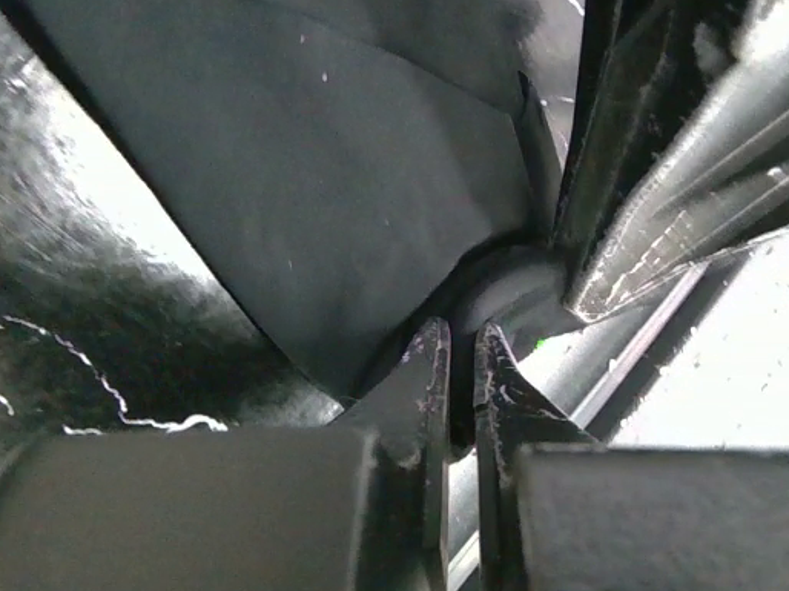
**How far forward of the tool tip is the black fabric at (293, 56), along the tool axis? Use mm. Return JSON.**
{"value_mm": 31}

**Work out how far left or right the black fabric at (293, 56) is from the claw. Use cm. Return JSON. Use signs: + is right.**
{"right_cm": -3.6}

